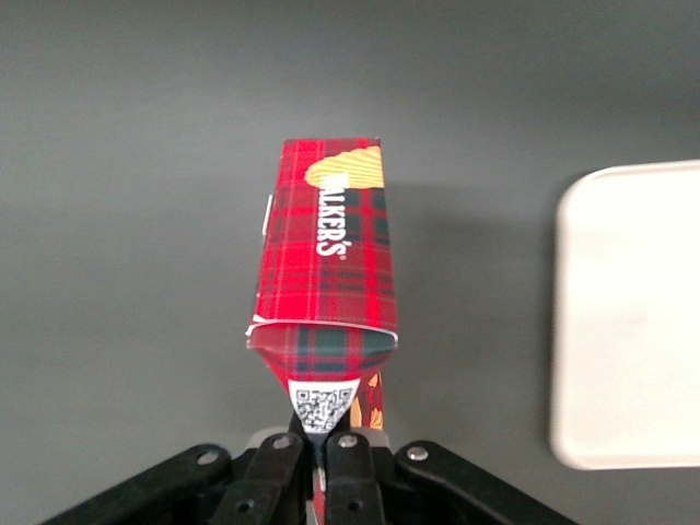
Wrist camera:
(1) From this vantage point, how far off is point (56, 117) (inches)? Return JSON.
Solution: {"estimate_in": 13.3}
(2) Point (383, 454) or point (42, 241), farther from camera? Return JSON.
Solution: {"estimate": "point (42, 241)"}
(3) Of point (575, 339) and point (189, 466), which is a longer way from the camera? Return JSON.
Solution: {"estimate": "point (575, 339)"}
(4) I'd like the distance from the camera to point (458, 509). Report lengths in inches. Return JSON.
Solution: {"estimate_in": 3.6}
